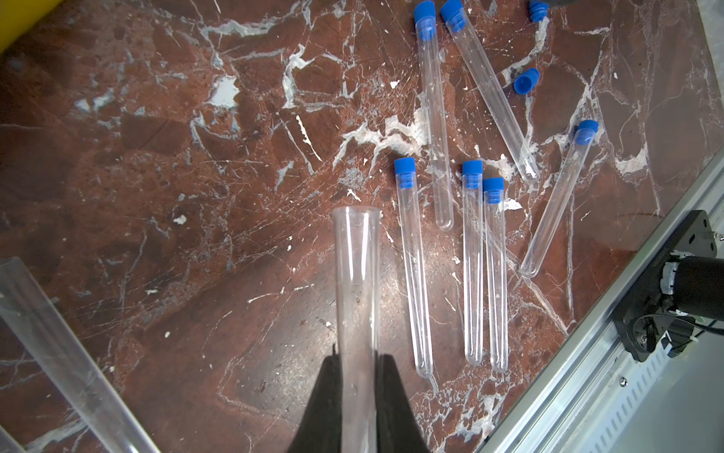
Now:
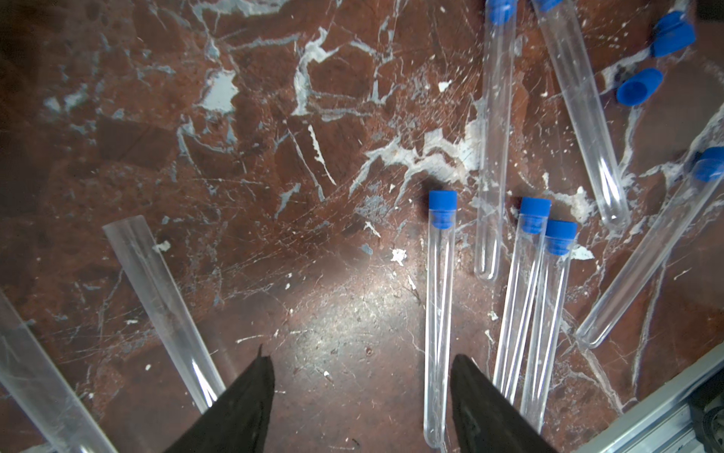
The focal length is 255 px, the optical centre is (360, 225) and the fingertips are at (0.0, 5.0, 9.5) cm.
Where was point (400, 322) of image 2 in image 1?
[383, 271]
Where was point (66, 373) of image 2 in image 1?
[89, 348]
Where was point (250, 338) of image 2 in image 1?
[259, 297]
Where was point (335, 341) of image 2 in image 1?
[332, 293]
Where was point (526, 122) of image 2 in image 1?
[456, 109]
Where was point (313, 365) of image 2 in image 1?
[316, 316]
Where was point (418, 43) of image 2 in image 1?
[372, 55]
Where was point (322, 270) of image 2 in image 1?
[316, 232]
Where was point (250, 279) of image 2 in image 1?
[257, 243]
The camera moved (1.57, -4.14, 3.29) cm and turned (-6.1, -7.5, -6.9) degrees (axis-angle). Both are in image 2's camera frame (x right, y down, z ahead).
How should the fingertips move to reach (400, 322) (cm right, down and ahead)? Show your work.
In image 1: (383, 271)
Lens distortion: small
Without the rotation = (383, 271) rotated by (6.1, 7.5, 6.9) degrees = (412, 248)
Shift in y = 248 - 322 = -74 px
Pixels from centre = 248 - 225 = 23 px
Depth = (focal length * move down - pixels from centre * move ahead) / shift = (255 * (-4.14) - 23 * 3.29) / (-74) = (-1055.7 - 75.67) / (-74) = -1131.37 / (-74) = 15.3 cm
Right of the camera: about 2.4 cm
Down from the camera: about 5.5 cm
From the fingertips = (right, down, depth) - fingertips = (2.4, 5.5, 15.3) - (0.0, 5.0, 9.5) = (2.4, 0.5, 5.8) cm
Would the fingertips close on that exact spot? no
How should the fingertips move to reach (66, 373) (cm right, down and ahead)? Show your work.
In image 1: (89, 348)
Lens distortion: small
Without the rotation = (89, 348) rotated by (6.1, 7.5, 6.9) degrees = (150, 278)
Shift in y = 278 - 373 = -95 px
Pixels from centre = 278 - 225 = 53 px
Depth = (focal length * move down - pixels from centre * move ahead) / shift = (255 * (-4.14) - 53 * 3.29) / (-95) = (-1055.7 - 174.37) / (-95) = -1230.07 / (-95) = 12.9 cm
Right of the camera: about -15.0 cm
Down from the camera: about 7.1 cm
From the fingertips = (right, down, depth) - fingertips = (-15.0, 7.1, 12.9) - (0.0, 5.0, 9.5) = (-15.0, 2.1, 3.4) cm
Would the fingertips close on that exact spot? no
